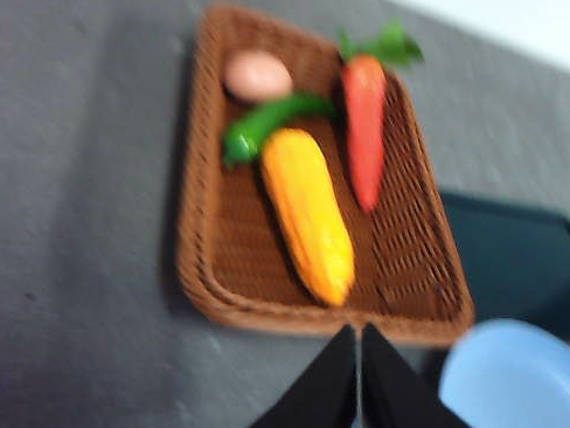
How much length does the red-orange carrot have?
Approximately 13.8 cm

nearer the camera? the red-orange carrot or the corn
The corn

What's the grasp width for the red-orange carrot?
Approximately 3.3 cm

What's the depth of the plate in this frame?
Approximately 42.7 cm

Estimate the real-world distance between the plate at (549, 409) and the corn at (306, 213).
Approximately 25.6 cm

